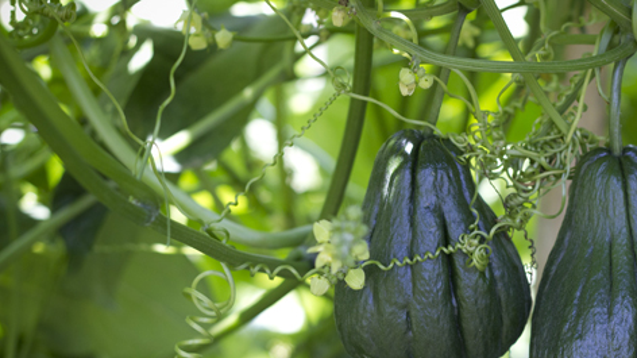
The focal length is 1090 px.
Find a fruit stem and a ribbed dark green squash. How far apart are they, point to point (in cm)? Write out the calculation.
Fruit stem: pixel (446, 70), depth ~ 56.0 cm
Ribbed dark green squash: pixel (618, 308), depth ~ 53.7 cm
Offset across the image ~ 14.8 cm
Depth offset = 56.0 - 53.7 = 2.3 cm
Straight-line distance = sqrt(offset across the image**2 + depth offset**2) = sqrt(14.8**2 + 2.3**2) = 15.0 cm
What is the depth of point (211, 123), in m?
0.809
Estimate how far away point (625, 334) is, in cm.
53.6
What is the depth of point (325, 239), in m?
0.509
